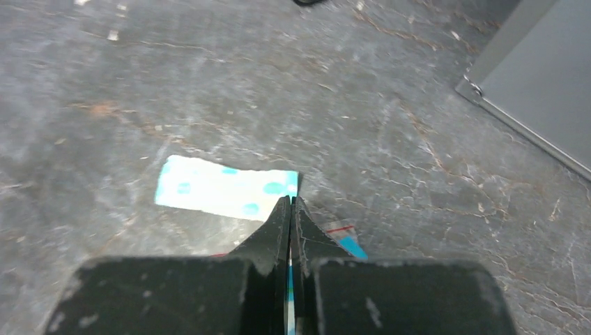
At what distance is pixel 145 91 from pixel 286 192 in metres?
0.124

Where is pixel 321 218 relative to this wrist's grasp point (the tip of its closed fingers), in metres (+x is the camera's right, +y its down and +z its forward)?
(0.017, 0.012, 0.021)

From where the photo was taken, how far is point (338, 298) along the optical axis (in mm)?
31

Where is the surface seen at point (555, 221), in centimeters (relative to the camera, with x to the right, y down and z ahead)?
(13.0, 2.6, 14.8)

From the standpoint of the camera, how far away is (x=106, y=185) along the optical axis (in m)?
0.201

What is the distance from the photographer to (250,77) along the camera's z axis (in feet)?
0.636

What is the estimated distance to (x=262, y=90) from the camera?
191 mm

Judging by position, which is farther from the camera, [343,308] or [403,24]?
[403,24]

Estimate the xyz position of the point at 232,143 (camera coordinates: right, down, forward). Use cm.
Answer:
(-3.8, -1.6, 18.8)

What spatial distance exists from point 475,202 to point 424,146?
38mm

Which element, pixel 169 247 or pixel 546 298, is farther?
pixel 169 247

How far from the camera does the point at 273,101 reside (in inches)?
7.40

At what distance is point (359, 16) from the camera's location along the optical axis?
7.34 inches

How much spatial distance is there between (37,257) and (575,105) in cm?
30.8

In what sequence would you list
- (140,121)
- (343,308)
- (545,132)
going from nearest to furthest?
(343,308) → (545,132) → (140,121)

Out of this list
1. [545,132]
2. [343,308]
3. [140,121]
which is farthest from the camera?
[140,121]

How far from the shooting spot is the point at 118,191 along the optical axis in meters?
0.198

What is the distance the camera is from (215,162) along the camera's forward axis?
18.9cm

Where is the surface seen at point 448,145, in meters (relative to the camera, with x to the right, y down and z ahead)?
(0.084, -0.013, 0.164)

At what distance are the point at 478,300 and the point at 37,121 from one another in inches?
11.30

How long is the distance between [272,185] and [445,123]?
10.3 cm

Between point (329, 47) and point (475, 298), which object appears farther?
point (329, 47)

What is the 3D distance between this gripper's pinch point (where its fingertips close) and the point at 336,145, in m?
0.048

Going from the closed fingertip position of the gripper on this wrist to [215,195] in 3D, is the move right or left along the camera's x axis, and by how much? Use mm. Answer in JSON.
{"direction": "left", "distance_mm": 47}

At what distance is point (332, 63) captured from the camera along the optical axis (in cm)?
18.5

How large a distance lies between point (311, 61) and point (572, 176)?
0.152 metres

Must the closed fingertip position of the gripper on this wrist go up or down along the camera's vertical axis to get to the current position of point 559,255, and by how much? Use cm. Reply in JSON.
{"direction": "down", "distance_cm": 2.6}
